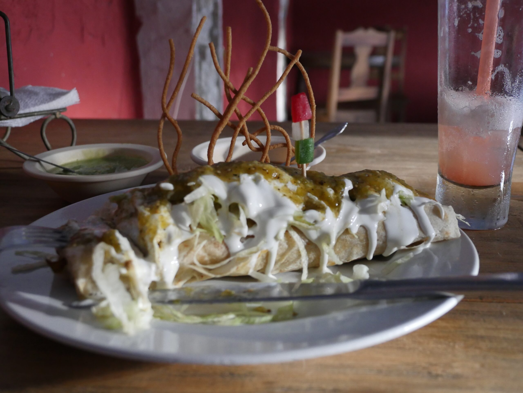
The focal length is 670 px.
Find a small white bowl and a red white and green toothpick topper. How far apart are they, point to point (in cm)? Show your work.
Small white bowl: at (94, 181), depth ≈ 47.5 cm
Red white and green toothpick topper: at (302, 128), depth ≈ 43.0 cm
Gap in the image plane ≈ 14.9 cm
Depth gap = 47.5 − 43.0 = 4.5 cm
Straight-line distance = √(gap in the image plane² + depth gap²) = √(14.9² + 4.5²) = 15.6 cm
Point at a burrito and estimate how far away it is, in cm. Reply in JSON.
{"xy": [242, 230], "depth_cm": 37.7}
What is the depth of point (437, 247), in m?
0.400
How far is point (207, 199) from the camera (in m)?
0.378
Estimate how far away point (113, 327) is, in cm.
32.1
